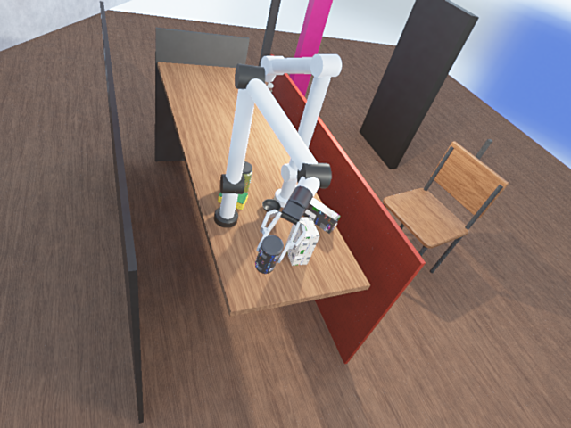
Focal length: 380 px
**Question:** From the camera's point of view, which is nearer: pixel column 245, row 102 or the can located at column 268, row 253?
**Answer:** The can located at column 268, row 253

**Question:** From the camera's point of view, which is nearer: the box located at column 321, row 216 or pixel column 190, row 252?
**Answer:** The box located at column 321, row 216

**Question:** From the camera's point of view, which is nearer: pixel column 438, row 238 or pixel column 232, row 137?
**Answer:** Pixel column 232, row 137

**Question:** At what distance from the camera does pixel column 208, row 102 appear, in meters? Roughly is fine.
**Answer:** 2.1 m

